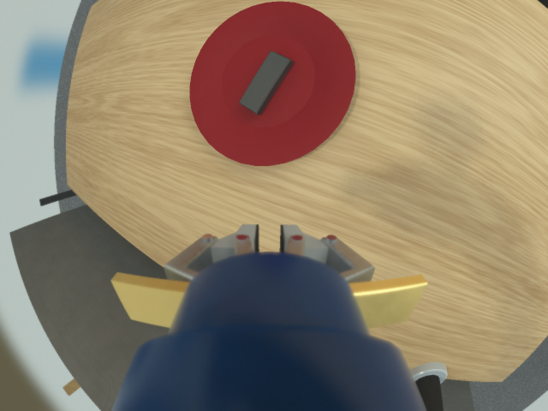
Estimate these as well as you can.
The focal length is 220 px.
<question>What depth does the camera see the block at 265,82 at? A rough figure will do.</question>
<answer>Somewhere near 23 cm.</answer>
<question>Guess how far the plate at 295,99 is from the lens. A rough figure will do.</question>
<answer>It's 24 cm away.</answer>
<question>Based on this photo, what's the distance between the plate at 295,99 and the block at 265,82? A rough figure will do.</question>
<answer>Close to 4 cm.</answer>
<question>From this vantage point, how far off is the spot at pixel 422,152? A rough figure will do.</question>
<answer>21 cm or so.</answer>
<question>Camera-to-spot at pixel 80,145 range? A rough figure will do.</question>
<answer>I'd say 49 cm.</answer>
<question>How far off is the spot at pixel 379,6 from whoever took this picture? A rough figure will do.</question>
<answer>Approximately 17 cm.</answer>
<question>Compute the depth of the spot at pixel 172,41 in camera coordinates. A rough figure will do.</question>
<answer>Around 28 cm.</answer>
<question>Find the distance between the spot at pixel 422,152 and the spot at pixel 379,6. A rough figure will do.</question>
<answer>Looks like 19 cm.</answer>
